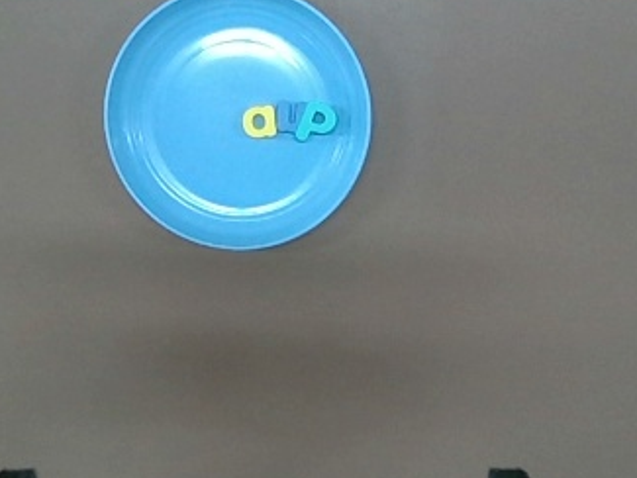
Q1. i need the depth for the spot at [443, 165]
(Unit: cm)
A1. About 59.5 cm.

Q2. how far away is the spot at [479, 459] from the camera in this shot
(Unit: cm)
A2. About 64.9 cm.

Q3. dist the spot at [179, 6] to the spot at [479, 459]? (Unit: cm)
A3. About 43.8 cm.

Q4. What's the camera's distance to the spot at [32, 463]? (Unit: cm)
A4. About 63.7 cm.

Q5. Please tell me whether the spot at [179, 6] or the spot at [10, 414] is farther from the camera.
A5. The spot at [10, 414].

Q6. Could you estimate how far the spot at [310, 324] is from the camera? (Unit: cm)
A6. About 61.9 cm.

Q7. How much distance separates the camera from the spot at [322, 110]? (Unit: cm)
A7. About 56.8 cm.

Q8. For the log: distance between the spot at [443, 165] and the spot at [322, 110]? (Unit: cm)
A8. About 10.6 cm.

